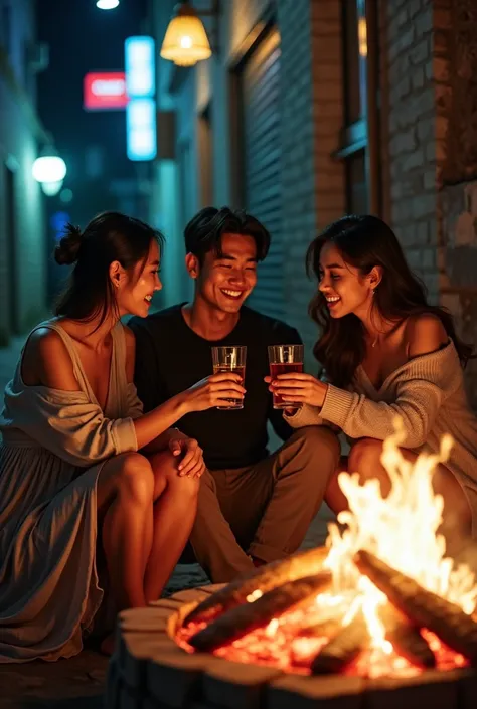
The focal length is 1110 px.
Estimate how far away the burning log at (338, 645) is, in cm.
247.5
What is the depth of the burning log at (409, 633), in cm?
257.6
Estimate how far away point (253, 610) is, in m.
2.72
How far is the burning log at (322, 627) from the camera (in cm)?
271.5
